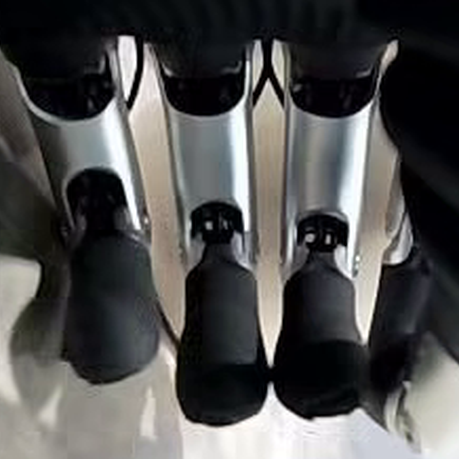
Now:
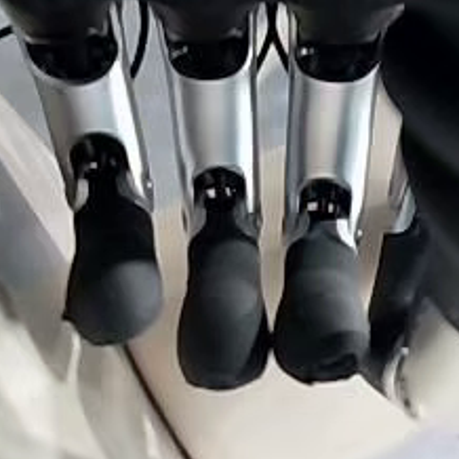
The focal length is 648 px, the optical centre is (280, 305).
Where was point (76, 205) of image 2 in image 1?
on the gripper
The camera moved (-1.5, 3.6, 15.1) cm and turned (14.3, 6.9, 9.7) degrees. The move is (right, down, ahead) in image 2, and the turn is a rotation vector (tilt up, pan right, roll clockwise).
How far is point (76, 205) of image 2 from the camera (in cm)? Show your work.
Match in image 1: it moves with the camera, so can't triangulate
Depth: about 11.6 cm
